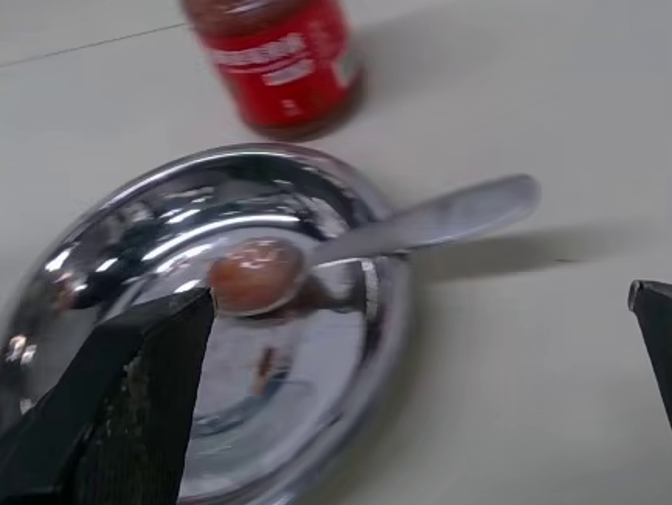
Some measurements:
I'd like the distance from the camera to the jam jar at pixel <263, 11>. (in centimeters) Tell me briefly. Looks like 21.4 centimetres.
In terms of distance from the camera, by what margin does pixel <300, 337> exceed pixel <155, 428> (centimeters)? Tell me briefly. 11.7 centimetres.
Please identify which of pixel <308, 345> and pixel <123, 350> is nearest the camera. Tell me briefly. Pixel <123, 350> is in front.
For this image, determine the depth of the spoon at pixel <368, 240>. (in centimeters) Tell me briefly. Looks like 18.6 centimetres.
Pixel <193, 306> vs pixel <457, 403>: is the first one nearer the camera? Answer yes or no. Yes
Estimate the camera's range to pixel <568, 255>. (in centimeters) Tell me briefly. Maybe 18.5 centimetres.
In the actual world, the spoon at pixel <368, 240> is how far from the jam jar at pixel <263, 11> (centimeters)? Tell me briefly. approx 9.1 centimetres
